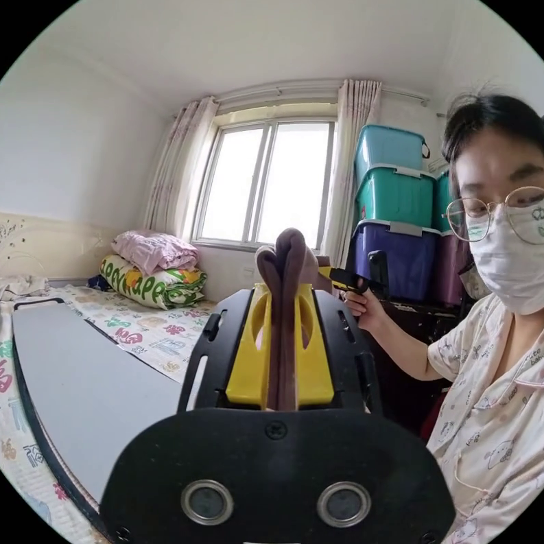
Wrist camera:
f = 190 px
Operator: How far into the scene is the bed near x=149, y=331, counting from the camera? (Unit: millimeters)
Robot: Approximately 1137 millimeters.
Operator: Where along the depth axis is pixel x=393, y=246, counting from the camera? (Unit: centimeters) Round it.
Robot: I'd say 106 centimeters.
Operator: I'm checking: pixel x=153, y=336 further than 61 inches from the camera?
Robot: Nope
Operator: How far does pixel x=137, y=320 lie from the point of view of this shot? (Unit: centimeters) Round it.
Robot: Its depth is about 128 centimeters.
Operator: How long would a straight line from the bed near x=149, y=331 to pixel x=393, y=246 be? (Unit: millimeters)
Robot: Looks like 1713 millimeters.
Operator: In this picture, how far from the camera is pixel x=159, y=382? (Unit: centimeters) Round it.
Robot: Around 64 centimeters.
